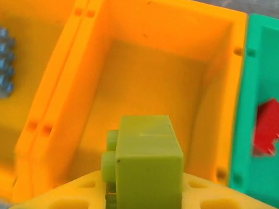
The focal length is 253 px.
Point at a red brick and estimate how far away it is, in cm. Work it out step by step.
Position in the image: (267, 126)
Edges: (266, 154), (272, 98)
Size in pixels = √((272 − 266)² + (154 − 98)²) = 56 px
True size ≈ 4.8 cm
Depth = focal length × true size / size in pixels = 253 × 4.8 / 56 = 21.7 cm
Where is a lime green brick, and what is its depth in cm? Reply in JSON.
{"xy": [143, 162], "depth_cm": 6.5}
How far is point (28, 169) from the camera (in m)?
0.161
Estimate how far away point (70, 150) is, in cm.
20.5
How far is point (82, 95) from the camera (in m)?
0.201
